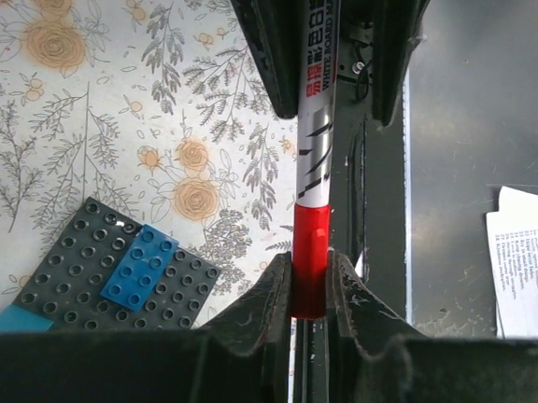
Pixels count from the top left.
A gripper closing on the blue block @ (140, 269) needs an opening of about 3.2 cm.
